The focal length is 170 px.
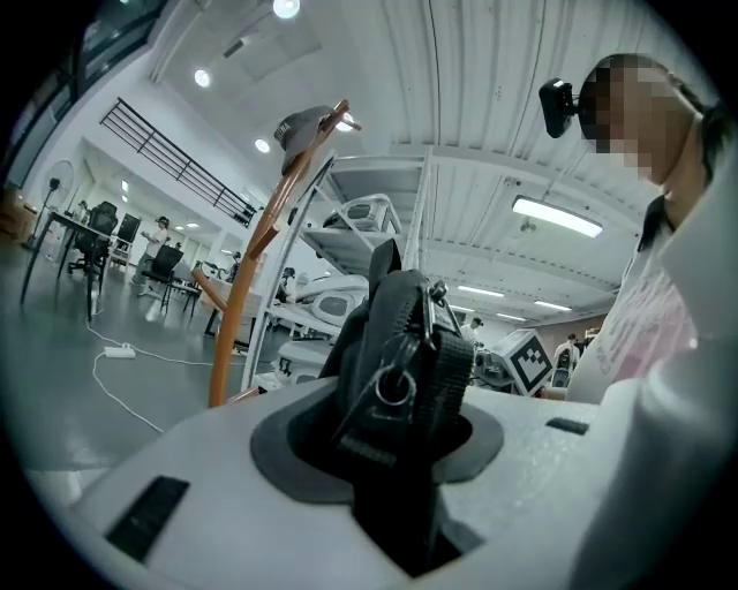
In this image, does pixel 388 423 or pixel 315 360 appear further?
pixel 315 360

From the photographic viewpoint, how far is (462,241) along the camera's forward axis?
295.8 centimetres

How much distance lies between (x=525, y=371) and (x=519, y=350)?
2.5 cm

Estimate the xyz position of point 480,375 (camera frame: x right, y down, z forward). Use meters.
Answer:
(0.150, 0.116, 0.205)

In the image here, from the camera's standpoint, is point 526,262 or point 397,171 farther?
point 526,262

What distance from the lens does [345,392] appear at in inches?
3.16

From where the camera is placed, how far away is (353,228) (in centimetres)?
70.0

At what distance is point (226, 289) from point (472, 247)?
3875 millimetres

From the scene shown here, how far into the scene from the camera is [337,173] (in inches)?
35.86

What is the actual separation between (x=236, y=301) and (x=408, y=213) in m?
1.130

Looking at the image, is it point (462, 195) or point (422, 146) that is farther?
point (462, 195)

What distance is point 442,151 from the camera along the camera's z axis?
1371 millimetres

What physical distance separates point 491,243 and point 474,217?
77.6cm

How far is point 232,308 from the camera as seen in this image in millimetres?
267

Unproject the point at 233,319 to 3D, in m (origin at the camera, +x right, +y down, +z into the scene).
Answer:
(-0.249, 0.051, 0.265)

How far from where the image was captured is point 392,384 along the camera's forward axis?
65mm

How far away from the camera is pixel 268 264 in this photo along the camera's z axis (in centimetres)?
457.3

